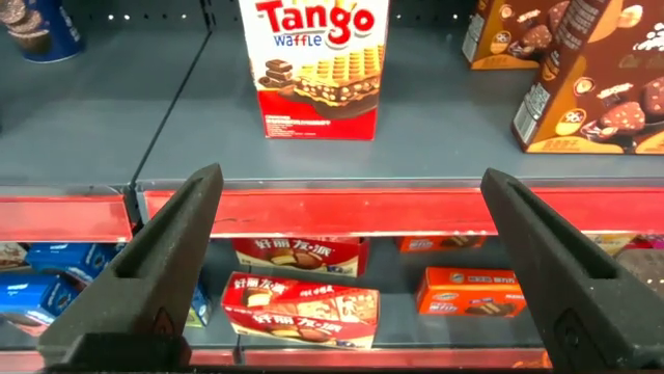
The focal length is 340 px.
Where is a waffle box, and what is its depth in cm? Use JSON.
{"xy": [316, 68], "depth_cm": 28.1}
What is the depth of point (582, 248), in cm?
8.3
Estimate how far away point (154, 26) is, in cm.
46.4
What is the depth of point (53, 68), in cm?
40.8
